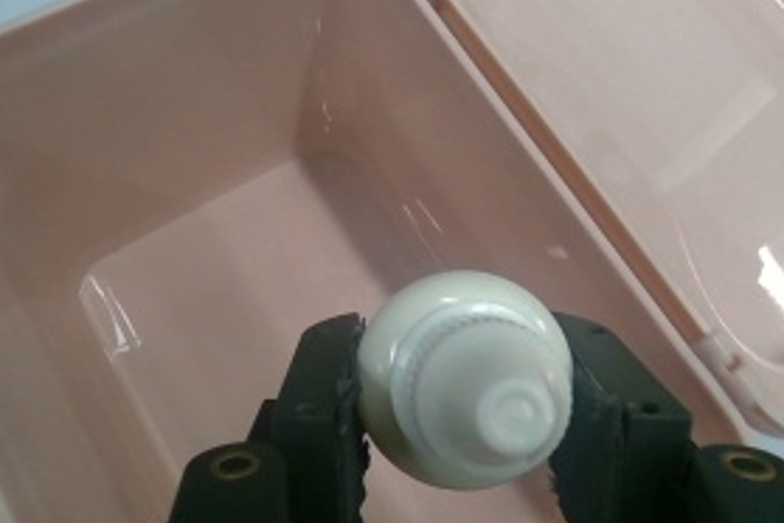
Question: I'm about to grab the white round-capped plastic bottle located at (465, 355). How wide is it?
Answer: 2.8 centimeters

Question: What is the distance between the camera and the lid located at (762, 136)?
Answer: 21.8 centimeters

Question: distance from camera to the white round-capped plastic bottle located at (465, 355)?
Answer: 7.9 centimeters

